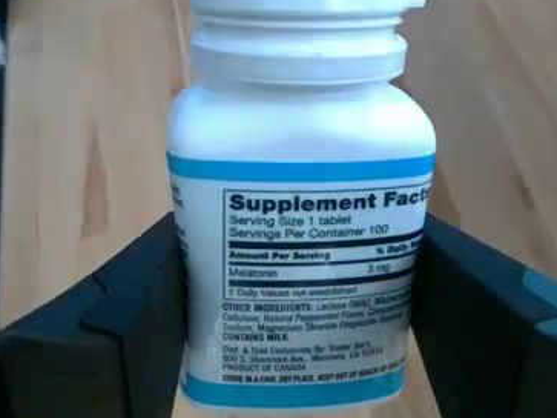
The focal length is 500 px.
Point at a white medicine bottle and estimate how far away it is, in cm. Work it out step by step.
Pixel: (303, 145)
Opposite edges: (173, 195), (426, 198)
Apparent size = √((426 - 173)² + (198 - 195)²) = 253 px
Real size ≈ 4.4 cm
Depth = focal length · real size / apparent size = 500 · 4.4 / 253 = 8.7 cm
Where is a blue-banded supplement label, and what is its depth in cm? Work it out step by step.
Pixel: (303, 229)
Opposite edges: (189, 282), (410, 282)
Apparent size = 410 - 189 = 221 px
Real size ≈ 3.9 cm
Depth = focal length · real size / apparent size = 500 · 3.9 / 221 = 8.8 cm
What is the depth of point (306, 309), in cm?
8.5
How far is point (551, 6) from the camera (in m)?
0.331
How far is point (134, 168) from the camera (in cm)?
43.7
